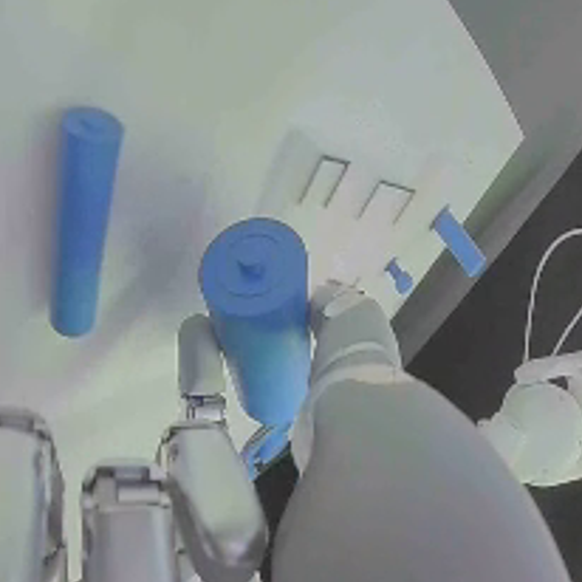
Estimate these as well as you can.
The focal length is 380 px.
distance from camera to pixel (360, 244), in centimeters?
Around 19.4 centimetres

Length of the straight line joining pixel (114, 139) and pixel (289, 187), in centimeters?
Around 7.9 centimetres

How much distance lies between pixel (202, 193) and pixel (360, 244), point to point, in centimeters?
Around 9.3 centimetres

